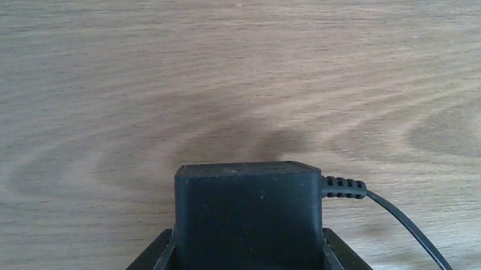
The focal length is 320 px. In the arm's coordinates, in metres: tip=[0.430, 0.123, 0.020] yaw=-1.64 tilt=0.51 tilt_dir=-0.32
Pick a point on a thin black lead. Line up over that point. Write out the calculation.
Thin black lead: at (420, 237)
Where the gripper would land: (251, 249)
Offset right in the image ≈ 0.058 m
Offset up in the image ≈ -0.001 m
Image right, in the arm's axes = (cos(yaw), sin(yaw)) = (cos(-1.64), sin(-1.64)) = (-0.069, -0.998)
Image up, in the arm's axes = (-sin(yaw), cos(yaw)) = (0.998, -0.069)
Move = offset right × image right + offset up × image up = 0.058 × (-0.069, -0.998) + (-0.001) × (0.998, -0.069) = (-0.005, -0.058) m
Goal = tip + move = (0.430, 0.123) + (-0.005, -0.058) = (0.425, 0.065) m
Length of the move = √((-0.005)² + (-0.058)²) = 0.058 m
Lined up already (within 0.02 m)? 0.058 ≥ 0.02, so no
